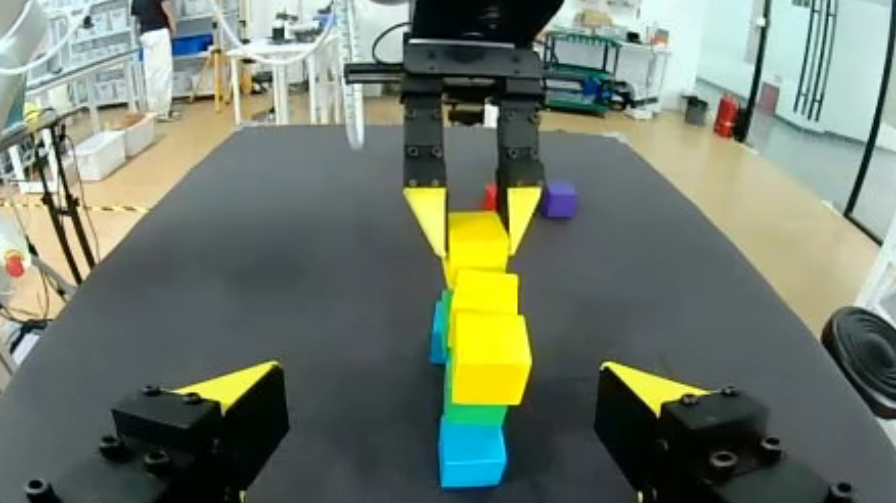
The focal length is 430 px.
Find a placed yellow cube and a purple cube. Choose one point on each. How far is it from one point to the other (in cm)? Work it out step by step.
Placed yellow cube: pixel (481, 289), depth: about 20.5 cm
Purple cube: pixel (559, 201), depth: about 45.3 cm
Gap across the image: about 11.0 cm
Depth gap = 45.3 - 20.5 = 24.8 cm
Distance = sqrt(gap across the image^2 + depth gap^2) = sqrt(11.0^2 + 24.8^2) = 27.1 cm
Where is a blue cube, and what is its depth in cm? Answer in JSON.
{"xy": [473, 452], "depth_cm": 18.4}
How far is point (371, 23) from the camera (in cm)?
382.6
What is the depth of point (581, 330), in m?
0.309
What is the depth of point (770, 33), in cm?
317.3
